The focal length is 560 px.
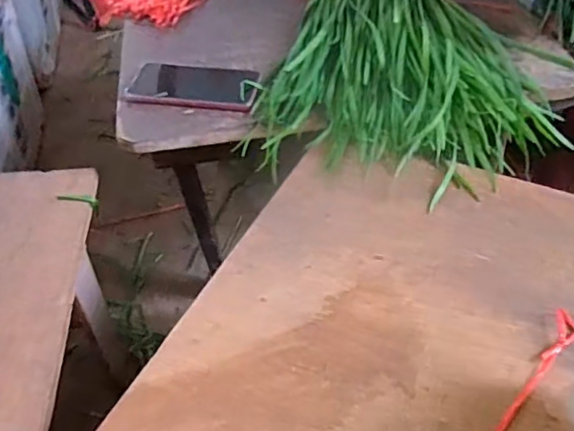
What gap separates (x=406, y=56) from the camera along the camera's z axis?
712 mm

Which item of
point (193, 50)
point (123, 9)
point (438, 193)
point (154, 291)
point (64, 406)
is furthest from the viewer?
point (154, 291)

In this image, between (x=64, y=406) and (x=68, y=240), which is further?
(x=64, y=406)

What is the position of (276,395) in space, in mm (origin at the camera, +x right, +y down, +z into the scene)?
(-9, 146, 444)

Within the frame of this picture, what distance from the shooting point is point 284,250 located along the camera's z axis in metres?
0.556

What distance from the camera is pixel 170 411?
433 mm

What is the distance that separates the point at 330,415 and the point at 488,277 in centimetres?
20.5

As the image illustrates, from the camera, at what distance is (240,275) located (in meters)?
0.535

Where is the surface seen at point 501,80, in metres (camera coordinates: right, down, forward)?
(0.263, -0.164, 0.705)

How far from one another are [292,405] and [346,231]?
0.655ft

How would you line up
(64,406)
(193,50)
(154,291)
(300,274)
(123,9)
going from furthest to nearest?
(154,291) → (123,9) → (193,50) → (64,406) → (300,274)

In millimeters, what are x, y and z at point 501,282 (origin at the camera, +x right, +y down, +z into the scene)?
(199, 63, 520)

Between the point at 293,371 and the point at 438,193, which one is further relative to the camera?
the point at 438,193

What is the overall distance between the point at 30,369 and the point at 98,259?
544 millimetres

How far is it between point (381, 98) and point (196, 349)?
382mm

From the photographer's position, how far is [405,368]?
461 mm

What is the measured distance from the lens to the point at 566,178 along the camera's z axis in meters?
0.996

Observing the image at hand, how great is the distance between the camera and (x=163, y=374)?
45.5cm

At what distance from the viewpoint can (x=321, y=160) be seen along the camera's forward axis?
0.653 meters

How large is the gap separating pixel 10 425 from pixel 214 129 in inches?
15.59

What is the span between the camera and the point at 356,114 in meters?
0.680

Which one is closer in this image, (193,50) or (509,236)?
(509,236)

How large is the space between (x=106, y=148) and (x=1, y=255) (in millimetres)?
610
